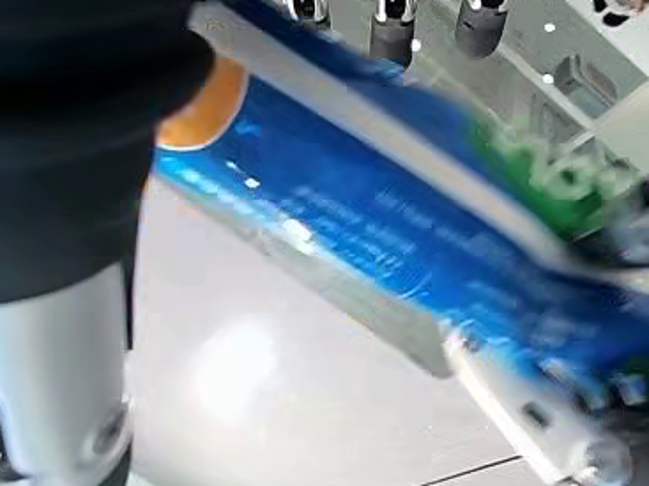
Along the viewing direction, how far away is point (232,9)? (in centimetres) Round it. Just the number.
16
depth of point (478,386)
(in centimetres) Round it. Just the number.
24
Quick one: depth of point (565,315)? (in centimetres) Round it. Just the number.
21
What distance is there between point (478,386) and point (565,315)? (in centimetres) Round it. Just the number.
5
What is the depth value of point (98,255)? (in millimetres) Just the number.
73
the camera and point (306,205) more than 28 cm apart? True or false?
False
